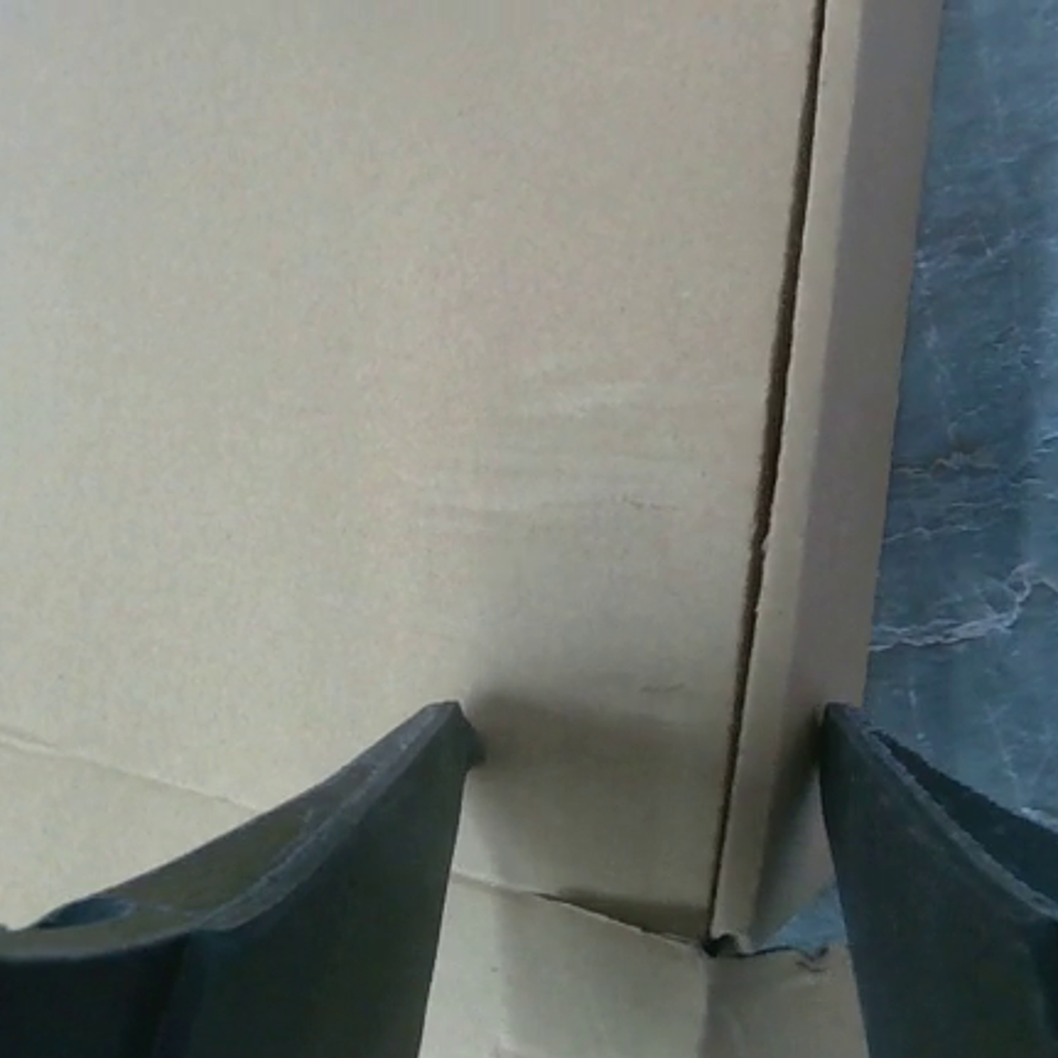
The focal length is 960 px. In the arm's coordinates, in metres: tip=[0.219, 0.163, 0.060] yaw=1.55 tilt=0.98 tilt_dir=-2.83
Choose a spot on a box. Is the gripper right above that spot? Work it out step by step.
Box: at (359, 362)
Spot straight below the gripper: (640, 725)
Error right in the image ≈ -0.044 m
Error up in the image ≈ 0.059 m
Image right, in the arm's axes = (cos(yaw), sin(yaw)) = (cos(1.55), sin(1.55)) = (0.021, 1.000)
Image up, in the arm's axes = (-sin(yaw), cos(yaw)) = (-1.000, 0.021)
Move = error right · image right + error up · image up = -0.044 · (0.021, 1.000) + 0.059 · (-1.000, 0.021) = (-0.060, -0.043) m
Target = tip + move = (0.219, 0.163) + (-0.060, -0.043) = (0.159, 0.120) m
Distance to move = √((-0.060)² + (-0.043)²) = 0.074 m
Lined up (within 0.02 m)? 0.074 ≥ 0.02, so no
